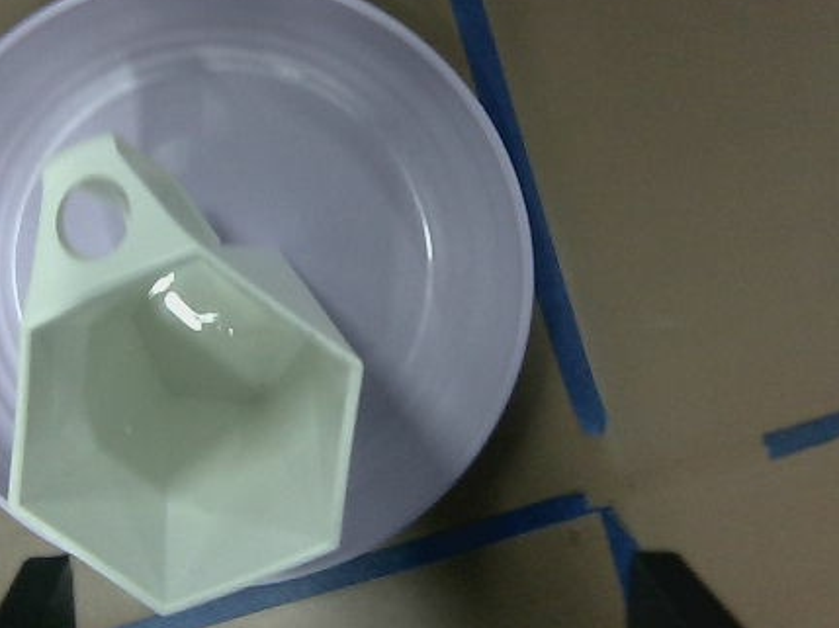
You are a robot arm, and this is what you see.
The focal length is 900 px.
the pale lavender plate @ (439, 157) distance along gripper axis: 13.5 centimetres
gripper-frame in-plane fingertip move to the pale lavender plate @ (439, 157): right 3.6 centimetres / up 7.0 centimetres
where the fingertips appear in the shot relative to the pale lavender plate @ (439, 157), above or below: below
